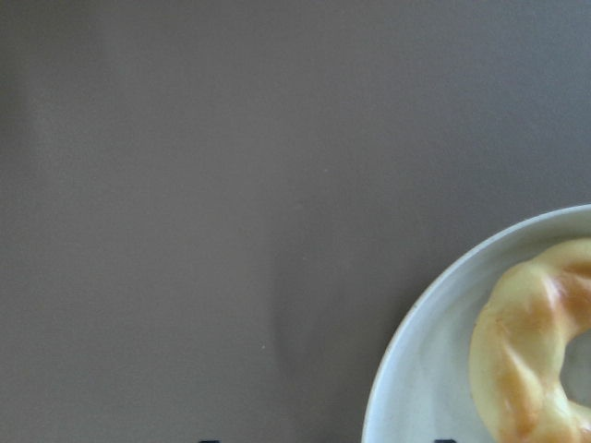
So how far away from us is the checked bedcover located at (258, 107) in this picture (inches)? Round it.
Not visible.
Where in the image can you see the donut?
(516, 361)
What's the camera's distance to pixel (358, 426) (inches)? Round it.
7
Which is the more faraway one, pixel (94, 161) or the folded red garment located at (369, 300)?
Can't see any folded red garment.
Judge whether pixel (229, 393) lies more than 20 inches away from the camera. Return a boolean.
False
